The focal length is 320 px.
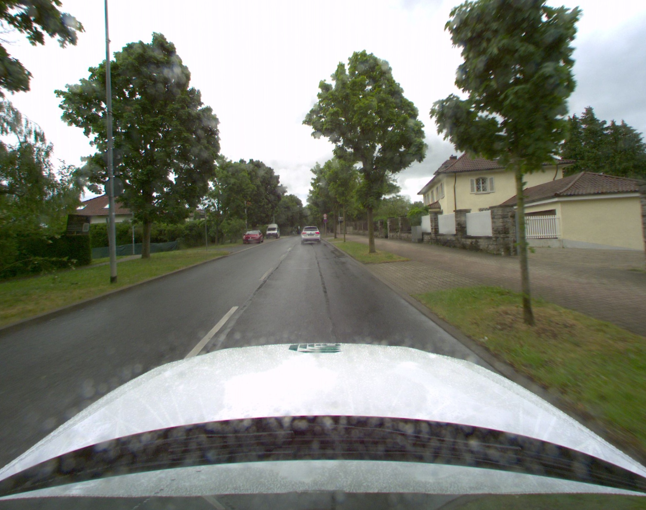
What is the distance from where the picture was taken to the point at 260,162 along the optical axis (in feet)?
176

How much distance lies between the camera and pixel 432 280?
7.82 meters

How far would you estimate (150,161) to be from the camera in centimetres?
1691

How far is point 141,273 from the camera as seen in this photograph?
33.7ft

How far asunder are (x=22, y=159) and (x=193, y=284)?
36.2ft

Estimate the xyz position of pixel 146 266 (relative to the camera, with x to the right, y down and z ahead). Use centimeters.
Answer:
(-680, 43, 1190)

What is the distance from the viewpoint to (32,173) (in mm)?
13278

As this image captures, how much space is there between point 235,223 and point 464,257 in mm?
28767

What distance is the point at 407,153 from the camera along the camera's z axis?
13291 mm

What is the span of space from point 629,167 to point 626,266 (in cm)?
5014

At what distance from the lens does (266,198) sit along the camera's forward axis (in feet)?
147

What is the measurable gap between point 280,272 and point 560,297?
728 centimetres

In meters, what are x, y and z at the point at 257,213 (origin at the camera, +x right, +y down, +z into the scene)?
(-9.23, -5.78, 43.16)

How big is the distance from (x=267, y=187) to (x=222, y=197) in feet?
74.8

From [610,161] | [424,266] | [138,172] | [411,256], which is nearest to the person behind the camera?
[424,266]

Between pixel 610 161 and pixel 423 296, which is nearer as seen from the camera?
pixel 423 296

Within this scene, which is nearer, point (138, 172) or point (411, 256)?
point (411, 256)

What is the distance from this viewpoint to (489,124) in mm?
4624

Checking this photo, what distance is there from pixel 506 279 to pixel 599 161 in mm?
53816

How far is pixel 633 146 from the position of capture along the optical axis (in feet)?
141

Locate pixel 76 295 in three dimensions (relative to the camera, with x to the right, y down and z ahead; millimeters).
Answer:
(-5419, 876, 6824)

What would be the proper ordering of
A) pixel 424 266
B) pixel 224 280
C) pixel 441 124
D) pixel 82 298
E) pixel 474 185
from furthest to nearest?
pixel 474 185, pixel 424 266, pixel 224 280, pixel 82 298, pixel 441 124

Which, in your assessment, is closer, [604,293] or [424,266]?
[604,293]
